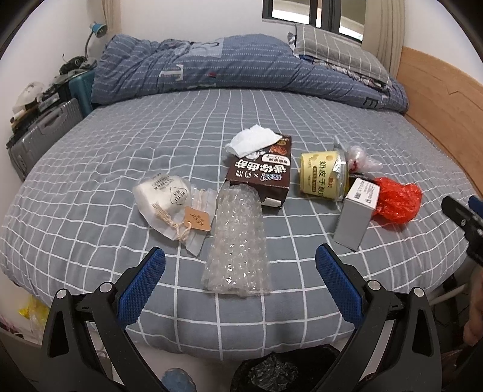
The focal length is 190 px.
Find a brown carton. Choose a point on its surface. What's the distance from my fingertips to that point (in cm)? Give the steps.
Where the fingertips would meet: pixel (239, 246), depth ≈ 13.1 cm
Brown carton: pixel (262, 175), depth ≈ 26.1 cm
Forward = object depth − fingertip depth = 26.1 − 13.1 = 13.0 cm
Right of the fingertips ≈ 3.3 cm
Down from the fingertips ≈ -6.8 cm
Total distance = √(forward² + right² + down²) = √(13.0² + 3.3² + (-6.8)²) = 15.0 cm
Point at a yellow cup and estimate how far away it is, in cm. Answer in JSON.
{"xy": [323, 175], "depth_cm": 25.2}
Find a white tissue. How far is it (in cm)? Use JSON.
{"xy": [252, 140], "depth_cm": 30.8}
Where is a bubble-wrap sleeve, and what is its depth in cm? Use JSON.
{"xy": [238, 241], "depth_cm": 20.5}
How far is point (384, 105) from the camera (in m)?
0.80
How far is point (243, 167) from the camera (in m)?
0.27
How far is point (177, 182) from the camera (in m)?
0.24
